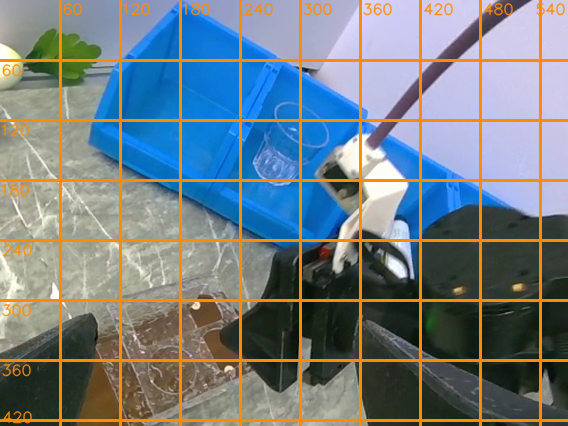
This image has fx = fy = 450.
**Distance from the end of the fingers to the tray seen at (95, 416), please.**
0.278 metres

